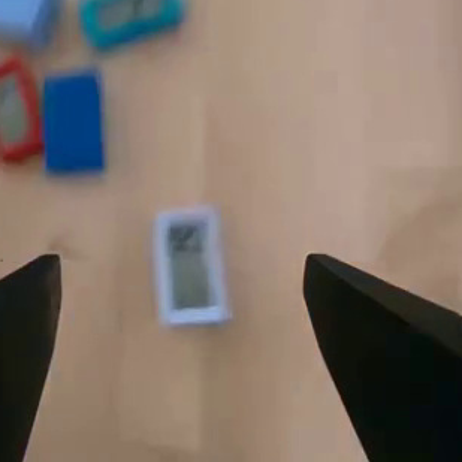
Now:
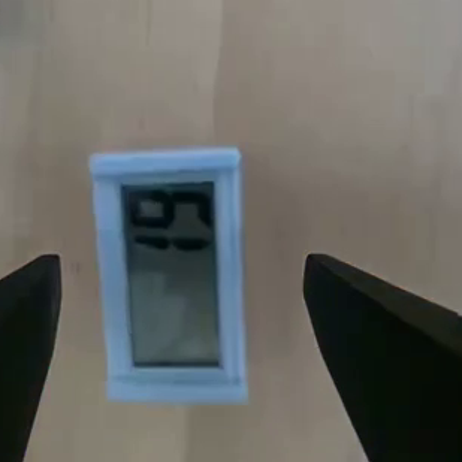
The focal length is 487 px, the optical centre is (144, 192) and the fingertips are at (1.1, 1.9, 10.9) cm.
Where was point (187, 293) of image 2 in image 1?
[194, 272]
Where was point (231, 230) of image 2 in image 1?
[213, 242]
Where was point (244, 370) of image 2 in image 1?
[223, 308]
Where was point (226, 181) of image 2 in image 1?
[211, 221]
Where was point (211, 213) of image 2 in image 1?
[203, 235]
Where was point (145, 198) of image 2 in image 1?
[177, 228]
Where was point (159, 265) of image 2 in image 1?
[183, 259]
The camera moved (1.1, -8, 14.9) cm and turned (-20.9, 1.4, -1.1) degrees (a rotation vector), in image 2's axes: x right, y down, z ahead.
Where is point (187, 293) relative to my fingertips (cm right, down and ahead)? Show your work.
Same point in image 1: (194, 272)
Lens distortion: small
Corrected for the turn = (194, 272) rotated by (20.9, -1.4, 1.1) degrees = (182, 93)
Disparity in y = 93 - 293 = -200 px
Pixels from centre = 93 - 192 = -99 px
Depth = (focal length × move down - pixels from centre × move ahead) / disparity = (487 × (-8) - (-99) × 14.9) / (-200) = (-3896 - (-1475.1)) / (-200) = -2420.9 / (-200) = 12.1 cm
Right of the camera = (x - centre x) × depth / focal length = (187 - 144) × 12.1 / 487 = 1.1 cm
Down from the camera = (y - centre y) × depth / focal length = (293 - 192) × 12.1 / 487 = 2.5 cm
From the fingertips = (right, down, depth) - fingertips = (1.1, 2.5, 12.1) - (1.1, 1.9, 10.9) = (0.0, 0.6, 1.2) cm
Between the fingers? maybe
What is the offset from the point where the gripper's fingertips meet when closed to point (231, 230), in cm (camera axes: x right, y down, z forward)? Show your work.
Same point in image 1: (213, 242)
Lens distortion: small
Corrected for the turn = (213, 242) rotated by (20.9, -1.4, 1.1) degrees = (203, 63)
Disparity in y = 63 - 230 = -167 px
Pixels from centre = 63 - 192 = -129 px
Depth = (focal length × move down - pixels from centre × move ahead) / disparity = (487 × (-8) - (-129) × 14.9) / (-167) = (-3896 - (-1922.1)) / (-167) = -1973.9 / (-167) = 11.8 cm
Right of the camera = (x - centre x) × depth / focal length = (231 - 144) × 11.8 / 487 = 2.1 cm
Down from the camera = (y - centre y) × depth / focal length = (230 - 192) × 11.8 / 487 = 0.9 cm
From the fingertips = (right, down, depth) - fingertips = (2.1, 0.9, 11.8) - (1.1, 1.9, 10.9) = (1.0, -1.0, 0.9) cm
Between the fingers? maybe
